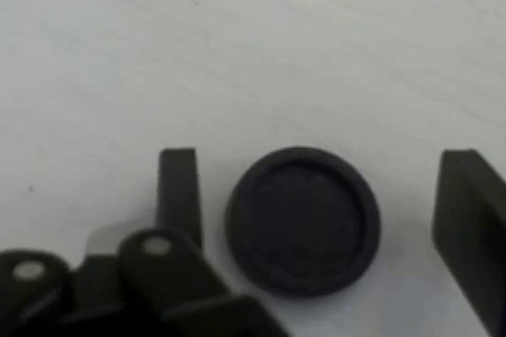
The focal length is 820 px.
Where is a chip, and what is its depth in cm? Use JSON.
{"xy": [304, 224], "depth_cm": 16.9}
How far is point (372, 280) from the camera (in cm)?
17.1
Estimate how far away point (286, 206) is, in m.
0.170
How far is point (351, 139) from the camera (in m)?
0.181
